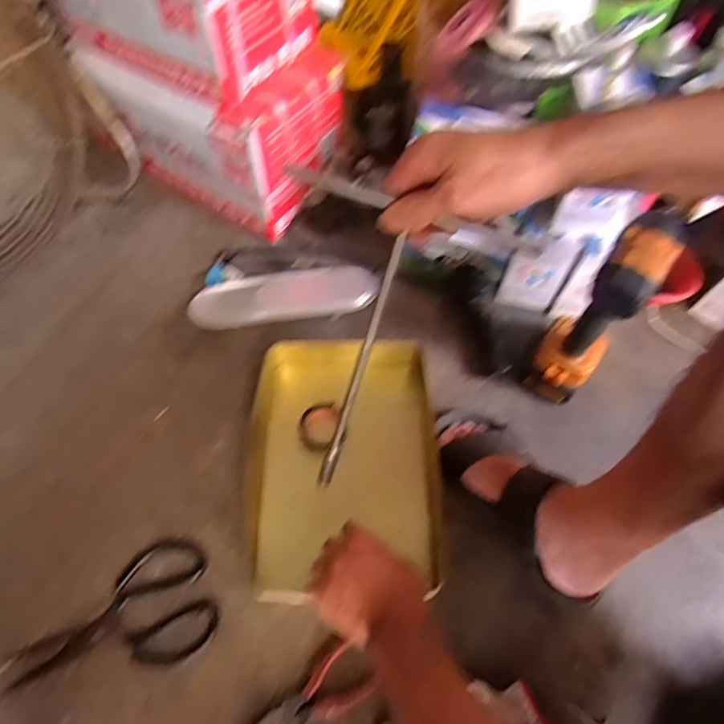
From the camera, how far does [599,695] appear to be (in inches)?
21.28

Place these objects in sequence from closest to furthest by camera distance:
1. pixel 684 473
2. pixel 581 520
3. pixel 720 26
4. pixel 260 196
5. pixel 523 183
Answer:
pixel 523 183 < pixel 684 473 < pixel 581 520 < pixel 260 196 < pixel 720 26

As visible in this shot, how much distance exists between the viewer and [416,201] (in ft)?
1.125

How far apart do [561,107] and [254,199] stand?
43.4cm

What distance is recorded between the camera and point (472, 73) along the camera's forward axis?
62.6cm

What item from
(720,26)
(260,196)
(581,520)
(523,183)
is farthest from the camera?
(720,26)

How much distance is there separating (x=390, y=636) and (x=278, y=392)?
0.347 m

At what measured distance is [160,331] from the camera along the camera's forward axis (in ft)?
2.429

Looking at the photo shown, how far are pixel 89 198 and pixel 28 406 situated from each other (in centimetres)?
34.1

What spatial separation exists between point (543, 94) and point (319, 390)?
458mm

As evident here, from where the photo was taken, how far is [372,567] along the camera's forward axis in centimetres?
46.1

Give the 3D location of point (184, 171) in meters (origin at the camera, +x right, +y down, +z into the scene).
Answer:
(-0.284, -0.305, 0.818)

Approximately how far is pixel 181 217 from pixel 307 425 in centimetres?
43.9

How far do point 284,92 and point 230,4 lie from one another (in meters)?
0.159

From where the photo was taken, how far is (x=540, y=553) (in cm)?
55.1

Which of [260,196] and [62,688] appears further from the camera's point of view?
[260,196]

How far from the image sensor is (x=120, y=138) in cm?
79.6

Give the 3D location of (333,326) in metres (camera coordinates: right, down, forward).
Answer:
(-0.042, -0.052, 0.749)

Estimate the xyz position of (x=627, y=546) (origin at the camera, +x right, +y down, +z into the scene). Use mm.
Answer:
(261, 181, 503)

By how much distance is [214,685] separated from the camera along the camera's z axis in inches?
20.86

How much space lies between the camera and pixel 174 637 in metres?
0.547

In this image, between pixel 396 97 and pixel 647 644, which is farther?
pixel 396 97

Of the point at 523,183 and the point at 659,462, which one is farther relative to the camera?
the point at 659,462
